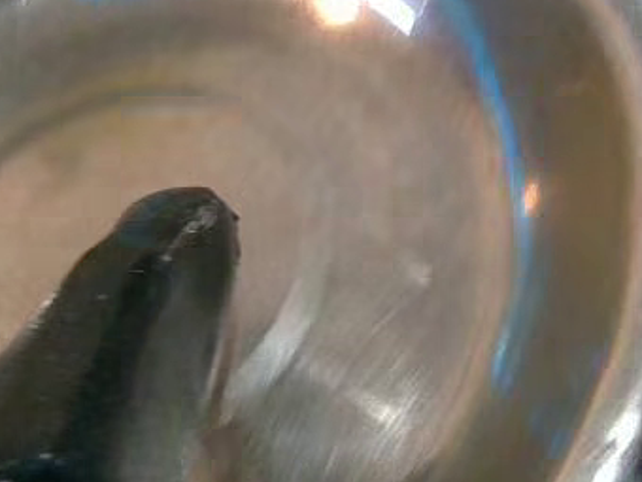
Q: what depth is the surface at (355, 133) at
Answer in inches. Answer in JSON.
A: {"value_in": 5.1}
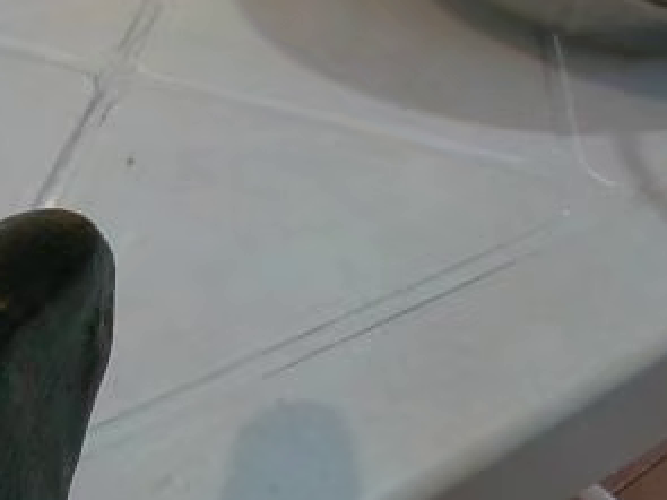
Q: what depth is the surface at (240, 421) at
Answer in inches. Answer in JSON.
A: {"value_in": 6.1}
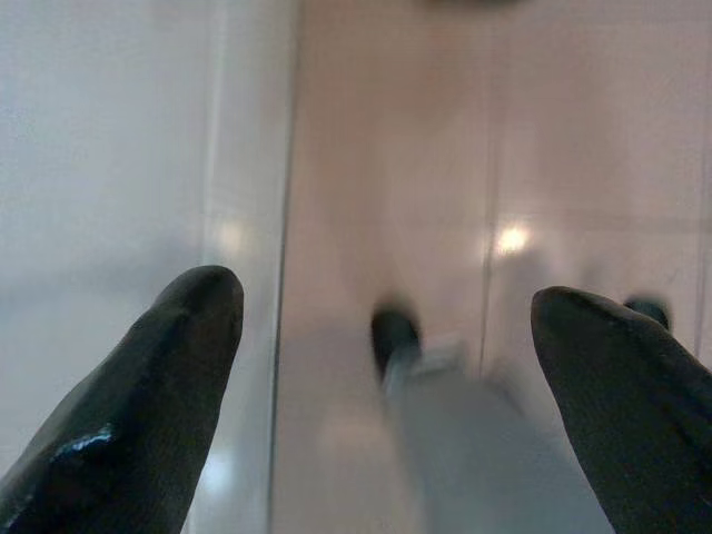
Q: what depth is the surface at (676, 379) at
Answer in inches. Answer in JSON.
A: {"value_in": 2.5}
